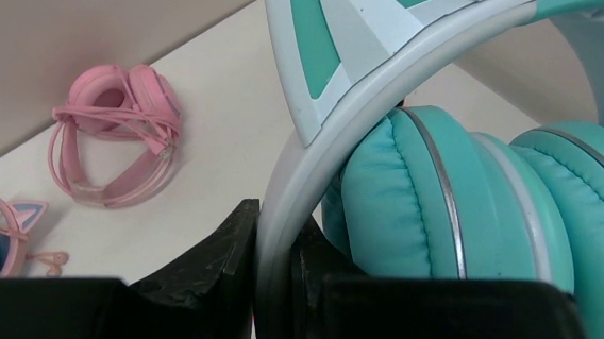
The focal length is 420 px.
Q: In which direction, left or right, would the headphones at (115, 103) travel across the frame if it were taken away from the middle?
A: Left.
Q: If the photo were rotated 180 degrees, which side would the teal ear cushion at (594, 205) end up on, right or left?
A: Left.
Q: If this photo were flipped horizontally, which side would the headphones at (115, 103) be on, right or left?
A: Right.
